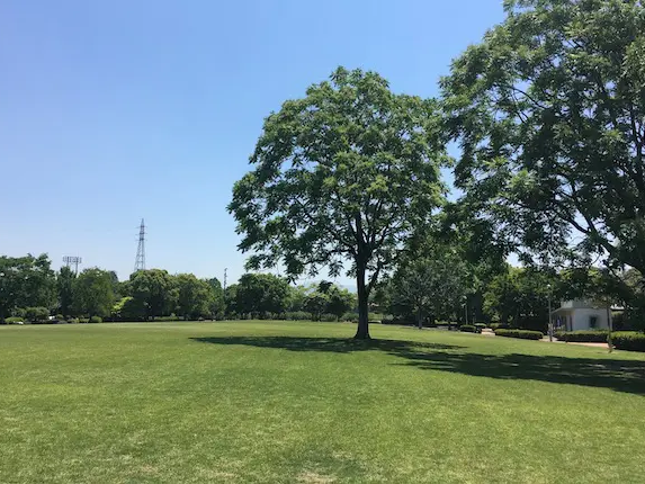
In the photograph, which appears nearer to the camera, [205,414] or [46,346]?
[205,414]

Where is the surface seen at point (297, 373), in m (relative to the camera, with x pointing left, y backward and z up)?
(0.70, -14.73, -3.71)

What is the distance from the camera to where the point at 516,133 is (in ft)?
69.4

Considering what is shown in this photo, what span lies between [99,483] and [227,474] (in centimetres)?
141

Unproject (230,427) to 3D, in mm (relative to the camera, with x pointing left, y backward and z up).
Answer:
(1476, -8298, -2959)

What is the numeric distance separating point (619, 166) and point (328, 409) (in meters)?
15.8

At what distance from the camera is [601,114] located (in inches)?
760

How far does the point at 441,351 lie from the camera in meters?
25.8

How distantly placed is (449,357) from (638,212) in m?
9.20

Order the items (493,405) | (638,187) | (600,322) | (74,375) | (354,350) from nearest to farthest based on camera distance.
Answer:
(493,405), (74,375), (638,187), (354,350), (600,322)

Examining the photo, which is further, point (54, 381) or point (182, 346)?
point (182, 346)

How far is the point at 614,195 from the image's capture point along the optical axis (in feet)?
62.9

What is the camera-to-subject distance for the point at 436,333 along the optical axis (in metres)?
53.5

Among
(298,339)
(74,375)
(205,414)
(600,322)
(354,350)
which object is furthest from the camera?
(600,322)

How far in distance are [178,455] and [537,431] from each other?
5743 millimetres

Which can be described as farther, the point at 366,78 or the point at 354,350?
the point at 366,78

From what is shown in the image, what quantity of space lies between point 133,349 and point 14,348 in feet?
15.3

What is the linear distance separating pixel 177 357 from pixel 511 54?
58.3 ft

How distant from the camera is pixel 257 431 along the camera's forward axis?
8.05 m

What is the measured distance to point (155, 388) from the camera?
1150 centimetres

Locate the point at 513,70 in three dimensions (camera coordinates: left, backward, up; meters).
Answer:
(-7.99, -21.87, 7.17)

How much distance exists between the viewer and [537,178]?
1960 cm

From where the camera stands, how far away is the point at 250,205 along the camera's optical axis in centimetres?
3179
